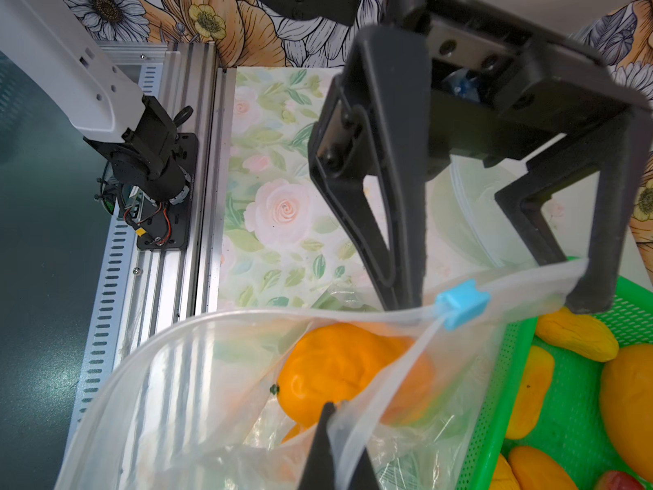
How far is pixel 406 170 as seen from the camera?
0.269 feet

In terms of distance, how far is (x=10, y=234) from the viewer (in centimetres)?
43.0

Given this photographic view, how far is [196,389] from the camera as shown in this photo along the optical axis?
357mm

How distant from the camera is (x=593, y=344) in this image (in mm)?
352

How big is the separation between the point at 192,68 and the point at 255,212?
0.315m

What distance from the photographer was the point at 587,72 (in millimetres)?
99

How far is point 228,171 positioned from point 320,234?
18.9 centimetres

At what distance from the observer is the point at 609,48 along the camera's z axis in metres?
0.499

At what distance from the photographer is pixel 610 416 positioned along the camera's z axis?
1.082ft

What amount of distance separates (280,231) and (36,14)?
0.982 feet

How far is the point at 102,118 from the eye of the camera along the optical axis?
0.957ft

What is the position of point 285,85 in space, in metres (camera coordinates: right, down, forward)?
(-0.077, -0.285, 0.543)

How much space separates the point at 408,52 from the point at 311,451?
0.108 metres

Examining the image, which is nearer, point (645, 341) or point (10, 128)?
point (645, 341)

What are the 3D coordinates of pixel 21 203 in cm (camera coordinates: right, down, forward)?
(-47.3, -6.0, 44.7)

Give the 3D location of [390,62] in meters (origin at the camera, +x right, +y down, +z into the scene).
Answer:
(0.019, -0.049, 0.081)

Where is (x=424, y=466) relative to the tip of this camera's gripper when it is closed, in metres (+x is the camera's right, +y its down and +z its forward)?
(0.120, 0.206, 0.237)

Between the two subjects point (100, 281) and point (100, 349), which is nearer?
point (100, 349)

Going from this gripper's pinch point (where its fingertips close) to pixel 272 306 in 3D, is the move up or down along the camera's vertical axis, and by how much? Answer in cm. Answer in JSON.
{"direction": "down", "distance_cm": 3.0}

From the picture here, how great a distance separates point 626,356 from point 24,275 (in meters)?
0.844

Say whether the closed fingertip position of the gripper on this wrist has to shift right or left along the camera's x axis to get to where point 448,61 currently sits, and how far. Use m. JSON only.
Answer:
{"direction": "right", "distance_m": 0.039}

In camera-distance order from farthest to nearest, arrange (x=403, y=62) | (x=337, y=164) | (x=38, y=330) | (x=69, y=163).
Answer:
(x=69, y=163), (x=38, y=330), (x=337, y=164), (x=403, y=62)

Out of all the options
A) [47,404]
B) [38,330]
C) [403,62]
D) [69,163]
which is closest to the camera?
[403,62]

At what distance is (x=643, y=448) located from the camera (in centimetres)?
30.1

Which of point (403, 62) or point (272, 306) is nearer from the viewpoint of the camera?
point (403, 62)

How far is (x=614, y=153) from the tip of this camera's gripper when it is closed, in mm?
136

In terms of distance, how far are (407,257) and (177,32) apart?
666 mm
